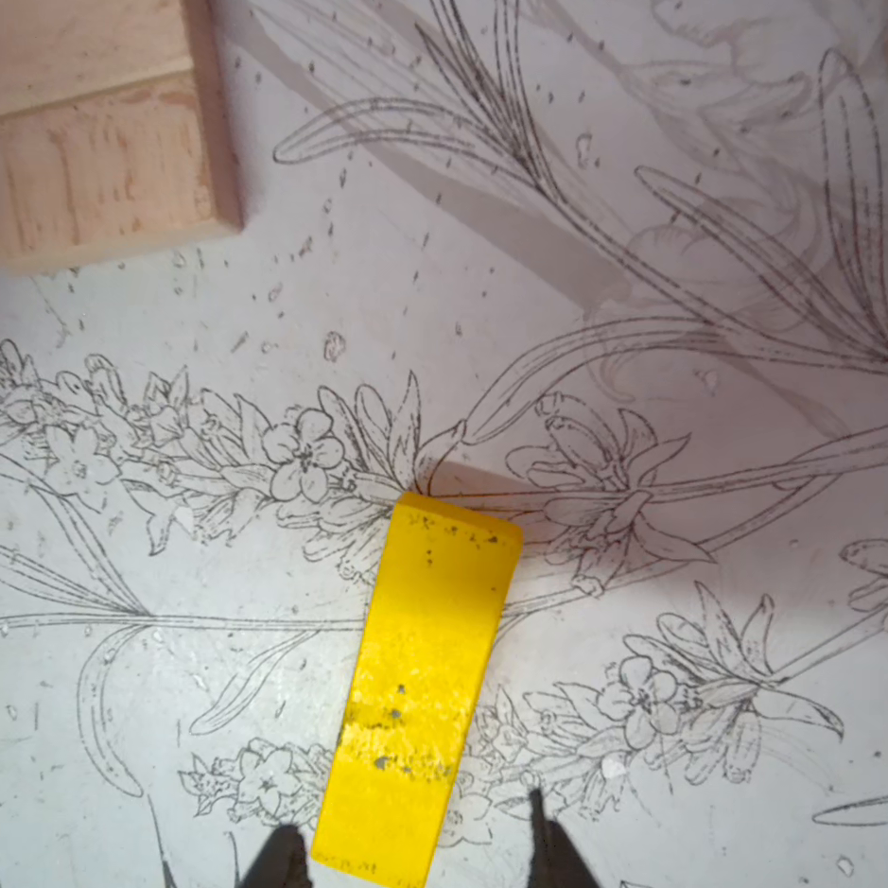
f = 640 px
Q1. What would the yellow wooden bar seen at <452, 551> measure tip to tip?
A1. 3.6in

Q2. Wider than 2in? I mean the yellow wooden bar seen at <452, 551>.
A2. Nope

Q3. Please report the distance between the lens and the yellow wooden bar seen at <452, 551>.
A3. 5.7in

